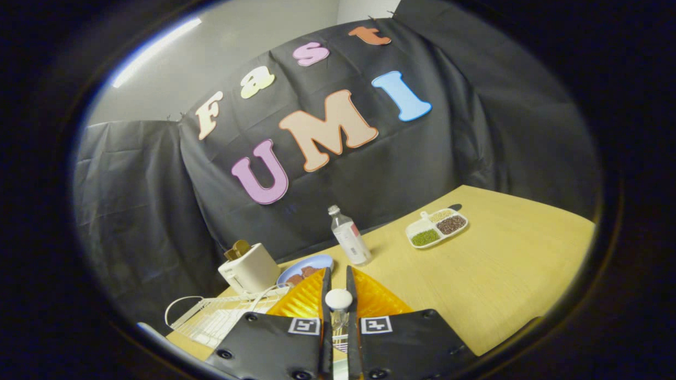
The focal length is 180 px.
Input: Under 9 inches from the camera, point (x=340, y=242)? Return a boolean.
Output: false
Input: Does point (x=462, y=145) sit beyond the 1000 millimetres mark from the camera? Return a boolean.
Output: false
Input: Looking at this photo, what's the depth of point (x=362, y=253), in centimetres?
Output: About 43.1 centimetres from the camera.
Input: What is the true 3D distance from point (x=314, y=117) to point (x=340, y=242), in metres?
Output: About 0.630 metres.
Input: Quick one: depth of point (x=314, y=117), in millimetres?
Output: Somewhere near 758 millimetres.
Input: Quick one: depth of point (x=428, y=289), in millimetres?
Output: Maybe 235 millimetres.
